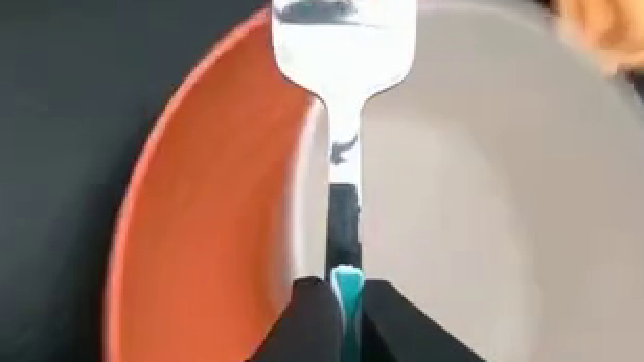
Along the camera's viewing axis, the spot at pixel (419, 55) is 0.236 meters out.
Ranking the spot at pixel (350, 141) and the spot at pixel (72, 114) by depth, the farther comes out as the spot at pixel (72, 114).
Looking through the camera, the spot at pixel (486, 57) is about 0.246 meters away.
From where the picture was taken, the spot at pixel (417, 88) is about 0.256 meters away.
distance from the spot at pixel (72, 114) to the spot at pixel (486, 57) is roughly 0.144 meters
